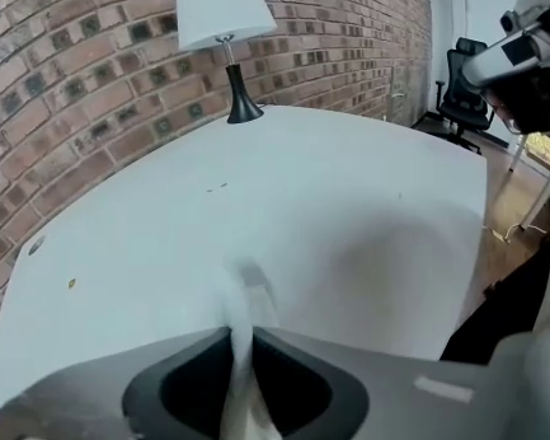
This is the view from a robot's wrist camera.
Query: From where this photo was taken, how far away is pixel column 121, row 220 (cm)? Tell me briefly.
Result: Pixel column 121, row 220 sits 23 centimetres from the camera.
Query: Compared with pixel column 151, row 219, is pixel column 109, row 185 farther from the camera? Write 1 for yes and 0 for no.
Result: 1
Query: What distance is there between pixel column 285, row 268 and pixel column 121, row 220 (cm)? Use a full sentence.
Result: The real-world distance between pixel column 285, row 268 and pixel column 121, row 220 is approximately 25 centimetres.
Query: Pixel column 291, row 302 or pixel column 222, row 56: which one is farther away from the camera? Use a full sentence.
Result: For pixel column 291, row 302 versus pixel column 222, row 56, the deeper object is pixel column 222, row 56.
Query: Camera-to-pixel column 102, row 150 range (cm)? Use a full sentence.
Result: The range from the camera to pixel column 102, row 150 is 34 centimetres.
